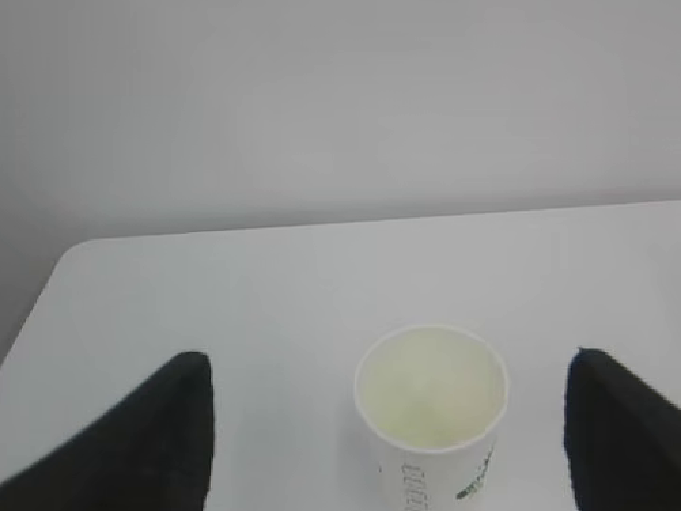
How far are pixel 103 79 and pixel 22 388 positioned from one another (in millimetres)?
274

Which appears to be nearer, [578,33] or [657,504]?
[657,504]

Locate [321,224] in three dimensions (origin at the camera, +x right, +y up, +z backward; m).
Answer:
(-0.020, 0.032, -0.689)

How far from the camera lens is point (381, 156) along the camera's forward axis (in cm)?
66.5

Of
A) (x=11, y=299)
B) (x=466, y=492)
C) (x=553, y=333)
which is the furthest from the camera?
(x=11, y=299)

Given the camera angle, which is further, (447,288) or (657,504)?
(447,288)

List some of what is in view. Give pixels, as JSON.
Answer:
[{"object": "paper cup", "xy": [430, 445]}]

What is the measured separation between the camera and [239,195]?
0.702 meters

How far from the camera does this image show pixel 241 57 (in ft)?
1.957

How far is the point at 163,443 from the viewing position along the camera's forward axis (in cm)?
9.6

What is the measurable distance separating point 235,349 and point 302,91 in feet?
0.792

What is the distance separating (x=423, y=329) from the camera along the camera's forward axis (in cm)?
40.0

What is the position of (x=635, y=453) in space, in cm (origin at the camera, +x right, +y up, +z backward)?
(3.9, -2.6, -8.8)

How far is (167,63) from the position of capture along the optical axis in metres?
0.603

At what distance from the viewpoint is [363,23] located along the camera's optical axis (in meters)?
0.571

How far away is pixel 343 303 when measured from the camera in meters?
0.596

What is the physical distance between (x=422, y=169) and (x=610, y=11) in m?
0.224

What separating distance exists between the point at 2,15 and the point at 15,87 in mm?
69
